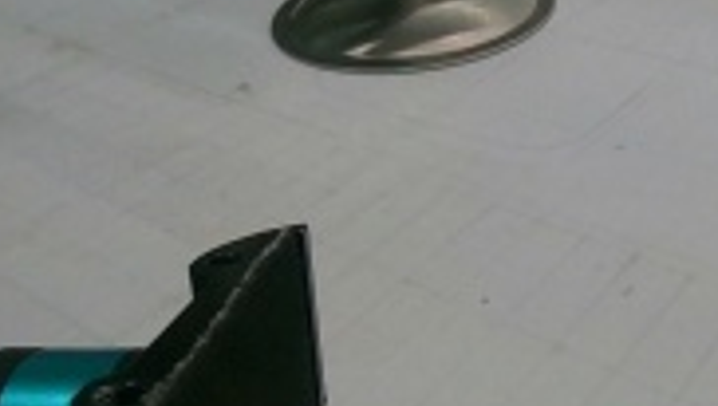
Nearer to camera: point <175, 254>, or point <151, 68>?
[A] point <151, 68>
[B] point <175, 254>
B
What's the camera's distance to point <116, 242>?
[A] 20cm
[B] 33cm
B
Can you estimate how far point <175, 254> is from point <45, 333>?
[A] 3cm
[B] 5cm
B
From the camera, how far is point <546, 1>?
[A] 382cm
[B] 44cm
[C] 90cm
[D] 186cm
B
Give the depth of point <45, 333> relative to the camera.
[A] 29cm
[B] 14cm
A
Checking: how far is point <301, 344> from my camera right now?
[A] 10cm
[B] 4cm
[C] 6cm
A
